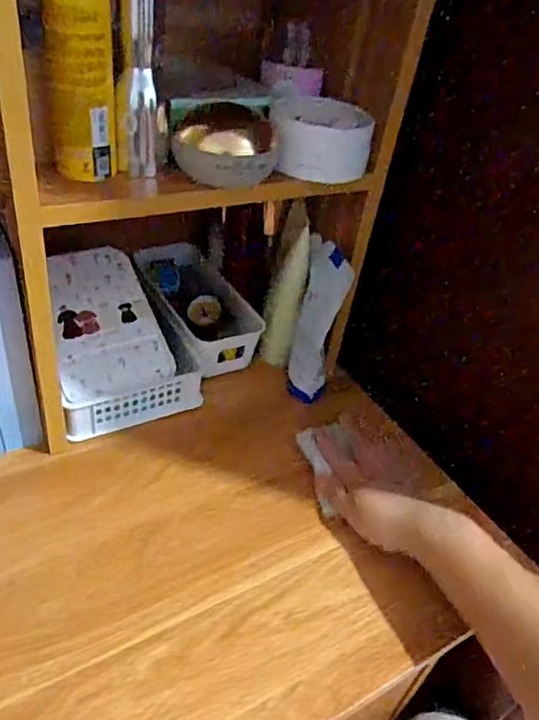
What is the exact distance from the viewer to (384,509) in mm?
482

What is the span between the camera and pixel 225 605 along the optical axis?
0.451 m

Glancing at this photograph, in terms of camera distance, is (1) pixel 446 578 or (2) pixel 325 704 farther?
(1) pixel 446 578

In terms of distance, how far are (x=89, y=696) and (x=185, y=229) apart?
1.658 ft

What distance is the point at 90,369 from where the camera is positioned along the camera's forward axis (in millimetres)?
550

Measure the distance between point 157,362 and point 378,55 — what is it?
34.7cm

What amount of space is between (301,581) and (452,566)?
0.122 metres

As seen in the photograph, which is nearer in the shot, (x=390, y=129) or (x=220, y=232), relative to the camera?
(x=390, y=129)

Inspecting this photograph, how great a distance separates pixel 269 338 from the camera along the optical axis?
0.647m

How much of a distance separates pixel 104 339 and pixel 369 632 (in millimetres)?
357

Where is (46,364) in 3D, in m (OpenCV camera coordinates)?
(-0.187, 0.003, 0.478)

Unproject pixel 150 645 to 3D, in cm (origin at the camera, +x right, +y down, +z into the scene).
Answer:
(-8.8, 21.1, 42.0)

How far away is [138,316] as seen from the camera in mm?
586

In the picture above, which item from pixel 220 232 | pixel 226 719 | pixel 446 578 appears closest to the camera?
pixel 226 719

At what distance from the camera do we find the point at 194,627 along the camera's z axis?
434mm

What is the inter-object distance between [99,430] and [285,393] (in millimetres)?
204

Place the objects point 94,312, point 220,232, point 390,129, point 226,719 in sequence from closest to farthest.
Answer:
point 226,719 < point 390,129 < point 94,312 < point 220,232

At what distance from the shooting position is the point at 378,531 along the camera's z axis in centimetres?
48.0

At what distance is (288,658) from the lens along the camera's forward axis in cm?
42.3

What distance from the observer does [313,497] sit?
532 mm

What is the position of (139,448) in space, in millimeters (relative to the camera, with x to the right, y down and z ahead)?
(-129, 87, 564)

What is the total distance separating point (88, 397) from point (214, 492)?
0.150m

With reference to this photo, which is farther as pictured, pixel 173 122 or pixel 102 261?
pixel 102 261
